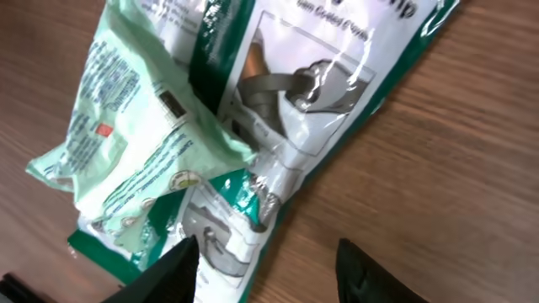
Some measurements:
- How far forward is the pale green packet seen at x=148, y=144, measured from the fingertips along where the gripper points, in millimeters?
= 21
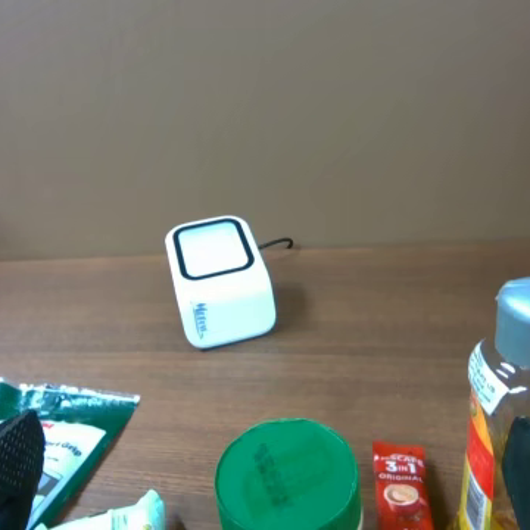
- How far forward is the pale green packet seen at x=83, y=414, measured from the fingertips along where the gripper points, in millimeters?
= 225
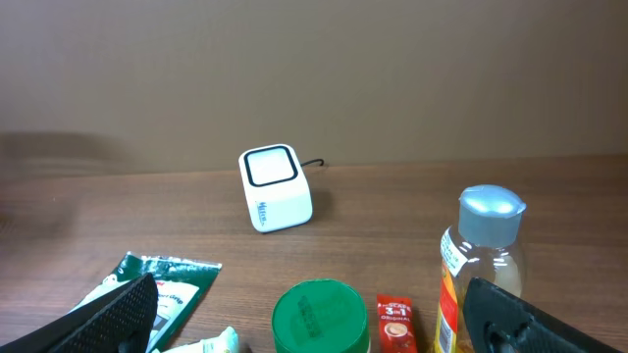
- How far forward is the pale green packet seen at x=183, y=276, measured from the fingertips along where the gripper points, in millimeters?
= 226
